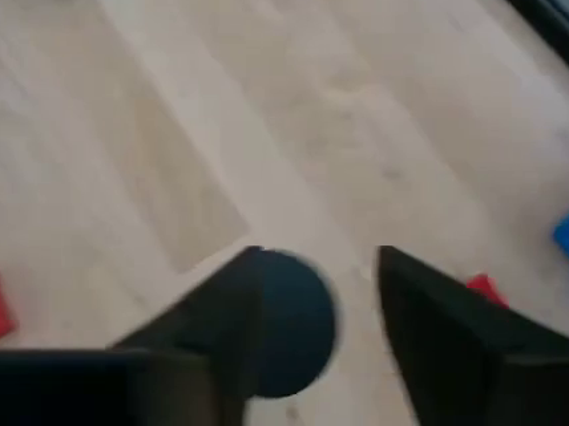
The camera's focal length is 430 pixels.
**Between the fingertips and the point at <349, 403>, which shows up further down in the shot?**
The point at <349, 403>

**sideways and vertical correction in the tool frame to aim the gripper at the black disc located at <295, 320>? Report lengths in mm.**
Left by 5 millimetres, then down by 29 millimetres

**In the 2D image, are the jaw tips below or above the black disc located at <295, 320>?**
Above

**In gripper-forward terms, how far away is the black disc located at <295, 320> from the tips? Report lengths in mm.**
Approximately 15 millimetres

